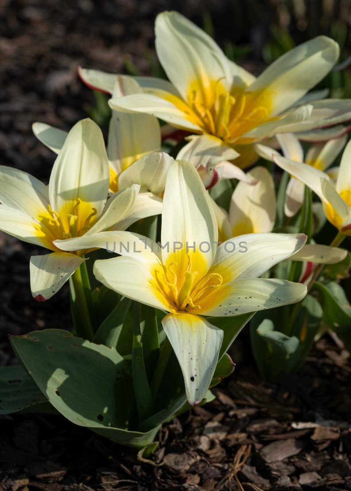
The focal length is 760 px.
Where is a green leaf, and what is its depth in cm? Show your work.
Location: (81, 382)
Endpoints: (25, 335), (151, 442)
Apparent size = sqrt((151 - 25)^2 + (442 - 335)^2) = 165 px
Physical size ≈ 7.3 cm
Depth = focal length * physical size / apparent size = 760 * 7.3 / 165 = 33.6 cm
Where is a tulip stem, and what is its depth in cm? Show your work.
Location: (312, 281)
Endpoints: (287, 335), (341, 233)
Apparent size = sqrt((341 - 287)^2 + (335 - 233)^2) = 115 px
Physical size ≈ 5.8 cm
Depth = focal length * physical size / apparent size = 760 * 5.8 / 115 = 38.3 cm
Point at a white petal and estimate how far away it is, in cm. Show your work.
Location: (187, 216)
Endpoints: (181, 160), (199, 274)
Apparent size = sqrt((199 - 181)^2 + (274 - 160)^2) = 115 px
Physical size ≈ 5.0 cm
Depth = focal length * physical size / apparent size = 760 * 5.0 / 115 = 33.0 cm
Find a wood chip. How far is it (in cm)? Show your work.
Location: (280, 450)
Endpoints: (261, 455), (302, 444)
Apparent size = sqrt((302 - 261)^2 + (455 - 444)^2) = 42 px
Physical size ≈ 2.2 cm
Depth = focal length * physical size / apparent size = 760 * 2.2 / 42 = 39.8 cm
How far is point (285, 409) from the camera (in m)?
0.418
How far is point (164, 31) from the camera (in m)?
0.423
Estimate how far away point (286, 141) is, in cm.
40.9
